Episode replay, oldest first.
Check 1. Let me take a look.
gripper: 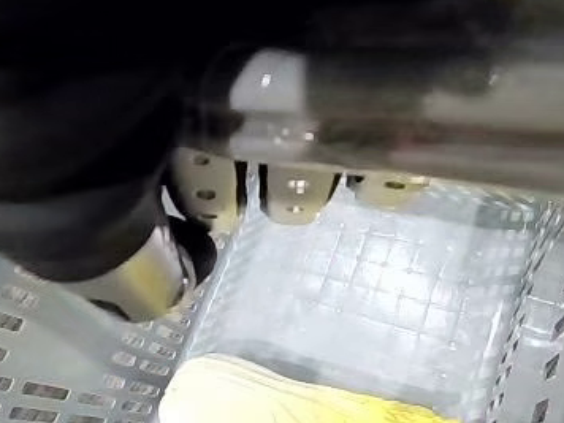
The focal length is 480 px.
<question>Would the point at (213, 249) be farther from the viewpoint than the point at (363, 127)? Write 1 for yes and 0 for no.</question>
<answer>1</answer>
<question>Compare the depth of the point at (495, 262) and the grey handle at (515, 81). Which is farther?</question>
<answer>The point at (495, 262)</answer>
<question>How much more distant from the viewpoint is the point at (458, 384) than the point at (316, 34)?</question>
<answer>241 mm</answer>
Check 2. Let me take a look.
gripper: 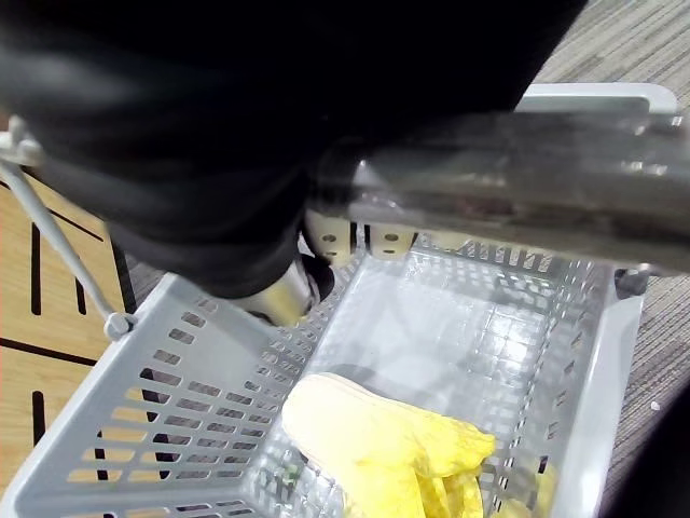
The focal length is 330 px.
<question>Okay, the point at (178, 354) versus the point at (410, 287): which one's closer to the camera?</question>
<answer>The point at (178, 354)</answer>
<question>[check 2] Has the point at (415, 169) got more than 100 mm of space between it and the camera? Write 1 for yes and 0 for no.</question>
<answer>0</answer>
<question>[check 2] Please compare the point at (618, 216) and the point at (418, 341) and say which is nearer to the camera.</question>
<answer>The point at (618, 216)</answer>
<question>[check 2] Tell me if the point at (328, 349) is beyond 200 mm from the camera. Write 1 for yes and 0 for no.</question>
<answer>1</answer>
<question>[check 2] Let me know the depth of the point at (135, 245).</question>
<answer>68 mm</answer>
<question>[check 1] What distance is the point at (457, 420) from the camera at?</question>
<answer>296 mm</answer>
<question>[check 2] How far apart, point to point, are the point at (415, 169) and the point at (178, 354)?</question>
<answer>243 mm</answer>
